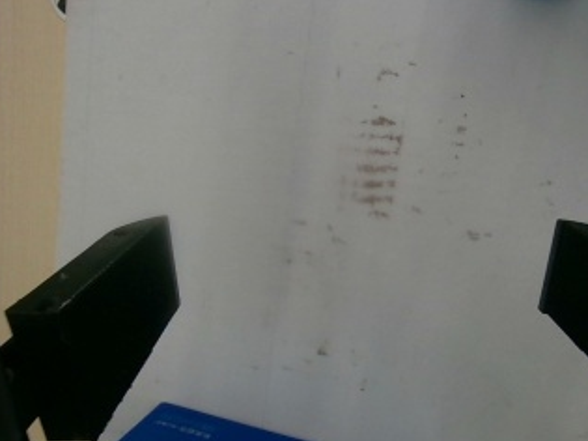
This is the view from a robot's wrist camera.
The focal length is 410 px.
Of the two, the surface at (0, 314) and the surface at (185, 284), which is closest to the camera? It's the surface at (185, 284).
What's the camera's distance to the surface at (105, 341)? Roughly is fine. About 71 mm.
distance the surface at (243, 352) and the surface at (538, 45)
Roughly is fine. That's roughly 310 mm.
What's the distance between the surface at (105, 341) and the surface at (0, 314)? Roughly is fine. About 427 mm apart.
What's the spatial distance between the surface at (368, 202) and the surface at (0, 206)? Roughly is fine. Straight line: 349 mm.
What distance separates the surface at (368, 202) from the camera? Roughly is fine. Looks like 295 mm.
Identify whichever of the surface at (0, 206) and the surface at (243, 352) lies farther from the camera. The more distant is the surface at (0, 206).
